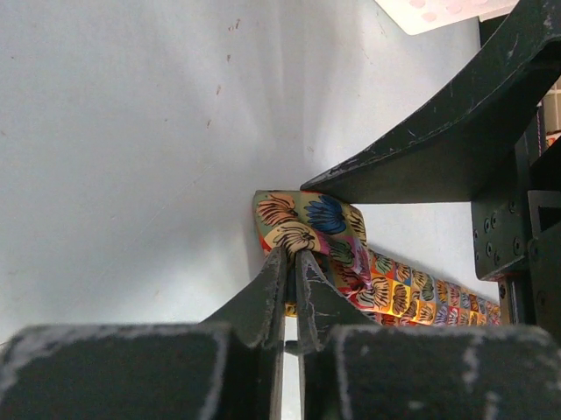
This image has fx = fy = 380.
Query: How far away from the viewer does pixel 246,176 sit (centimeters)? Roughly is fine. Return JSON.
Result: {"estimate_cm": 16}
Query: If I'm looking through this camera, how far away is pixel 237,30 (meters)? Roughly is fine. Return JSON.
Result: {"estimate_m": 0.16}
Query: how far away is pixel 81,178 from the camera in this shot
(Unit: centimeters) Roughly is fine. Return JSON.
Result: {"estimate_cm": 12}
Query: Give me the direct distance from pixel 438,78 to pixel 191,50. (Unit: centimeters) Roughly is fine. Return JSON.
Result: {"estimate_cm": 22}
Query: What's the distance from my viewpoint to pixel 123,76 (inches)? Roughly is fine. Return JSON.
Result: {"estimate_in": 5}
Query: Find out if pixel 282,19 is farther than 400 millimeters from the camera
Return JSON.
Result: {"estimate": false}
